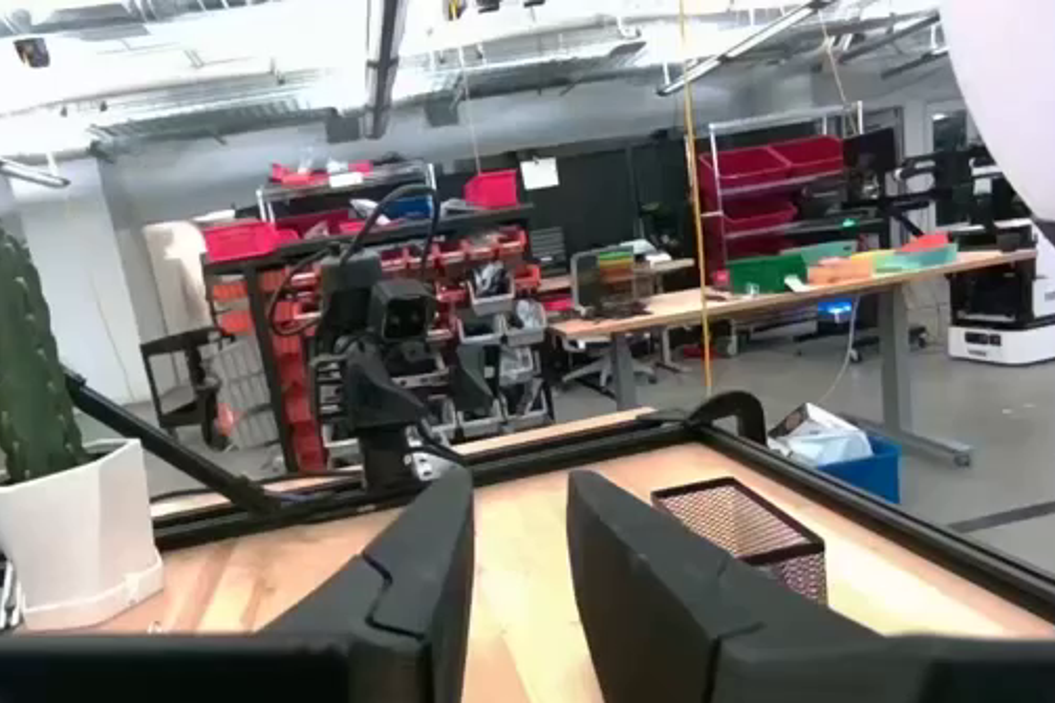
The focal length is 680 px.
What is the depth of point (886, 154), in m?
3.982
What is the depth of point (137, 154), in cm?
492.4
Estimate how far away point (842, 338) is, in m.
4.289
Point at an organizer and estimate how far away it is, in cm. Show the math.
Location: (722, 510)
Edge pixels: (684, 485), (825, 580)
Span in the image = √((825 − 684)² + (580 − 485)²) = 170 px
True span ≈ 9.3 cm
Depth = focal length × true span / span in the image = 680 × 9.3 / 170 = 37.2 cm
